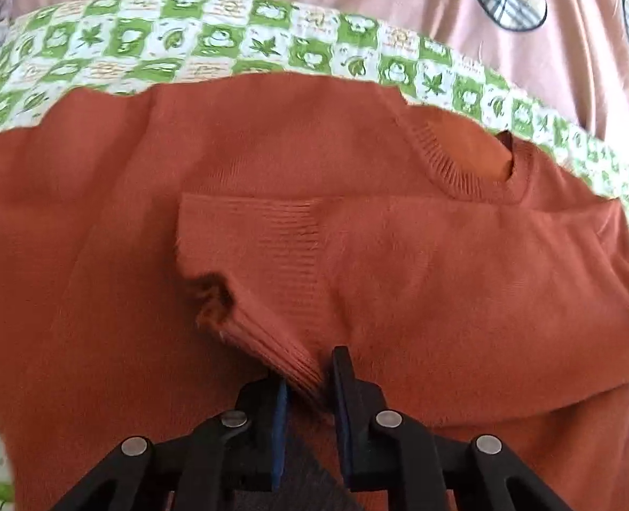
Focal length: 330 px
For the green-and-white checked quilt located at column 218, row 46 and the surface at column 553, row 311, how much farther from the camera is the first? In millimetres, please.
62 mm
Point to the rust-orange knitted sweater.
column 421, row 276
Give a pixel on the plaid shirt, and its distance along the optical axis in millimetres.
not in the image
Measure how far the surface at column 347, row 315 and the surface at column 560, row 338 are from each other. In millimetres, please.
140 mm
